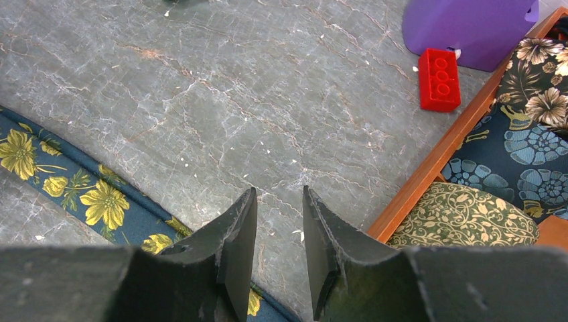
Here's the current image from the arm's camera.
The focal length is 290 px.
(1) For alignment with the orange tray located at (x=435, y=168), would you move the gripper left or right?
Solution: right
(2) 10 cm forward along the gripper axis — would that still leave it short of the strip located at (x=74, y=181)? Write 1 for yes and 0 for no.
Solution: 0
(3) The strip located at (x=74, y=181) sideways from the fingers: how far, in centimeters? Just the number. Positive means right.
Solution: -17.2
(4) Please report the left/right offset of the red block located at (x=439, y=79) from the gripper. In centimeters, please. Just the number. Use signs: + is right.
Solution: +16.1
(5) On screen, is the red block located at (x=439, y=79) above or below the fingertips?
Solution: above
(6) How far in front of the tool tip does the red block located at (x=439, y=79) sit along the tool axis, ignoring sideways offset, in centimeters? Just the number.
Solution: 16.8
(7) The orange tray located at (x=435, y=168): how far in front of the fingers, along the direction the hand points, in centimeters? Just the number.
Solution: 6.2
